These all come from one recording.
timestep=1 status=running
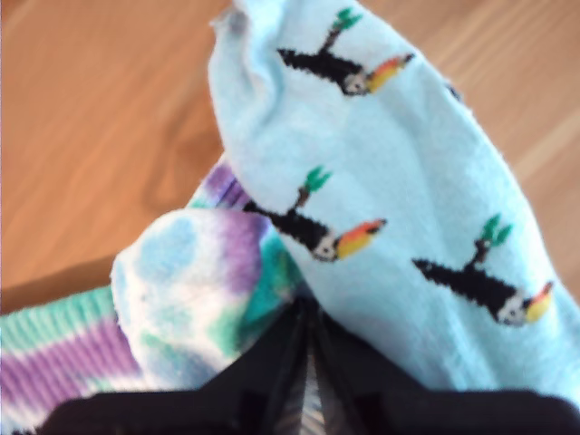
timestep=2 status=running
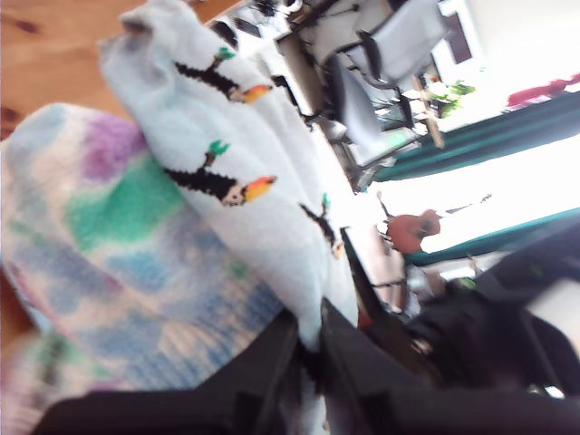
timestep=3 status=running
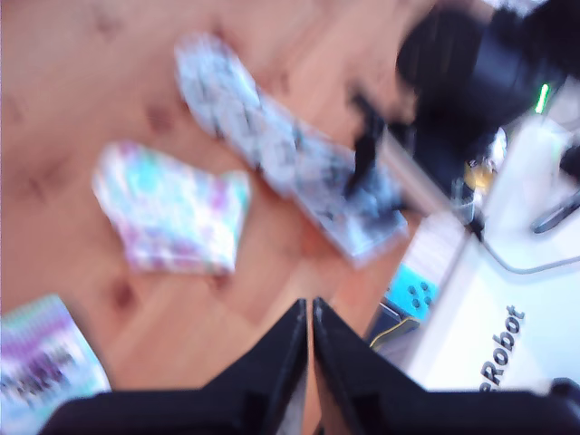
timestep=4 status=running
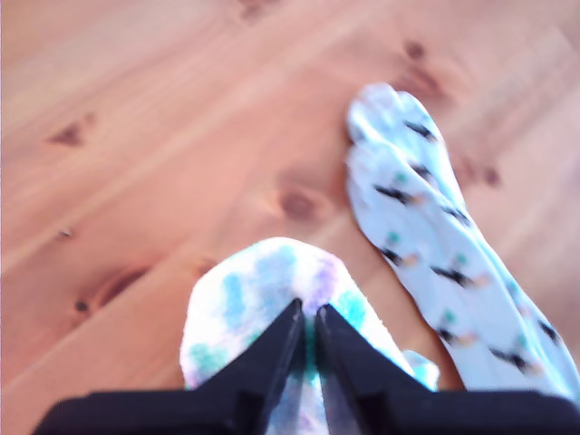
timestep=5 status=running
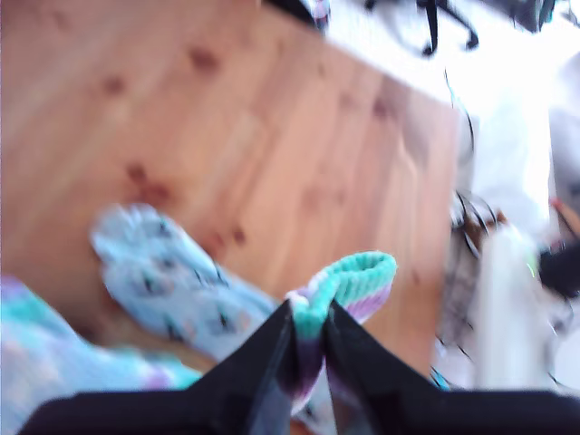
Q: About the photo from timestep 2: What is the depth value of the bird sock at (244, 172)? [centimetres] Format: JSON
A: {"answer_cm": 12.4}
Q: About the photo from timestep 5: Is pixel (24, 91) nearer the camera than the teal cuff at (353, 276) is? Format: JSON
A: {"answer": false}
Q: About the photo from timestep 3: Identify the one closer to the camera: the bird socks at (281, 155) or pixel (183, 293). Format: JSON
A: {"answer": "pixel (183, 293)"}
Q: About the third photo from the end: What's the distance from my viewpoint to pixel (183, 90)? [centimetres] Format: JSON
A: {"answer_cm": 41.1}
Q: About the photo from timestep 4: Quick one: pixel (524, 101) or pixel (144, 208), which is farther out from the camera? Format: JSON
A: {"answer": "pixel (524, 101)"}
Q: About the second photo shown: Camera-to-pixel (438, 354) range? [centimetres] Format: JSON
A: {"answer_cm": 19.8}
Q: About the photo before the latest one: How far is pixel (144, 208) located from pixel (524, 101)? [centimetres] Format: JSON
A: {"answer_cm": 29.3}
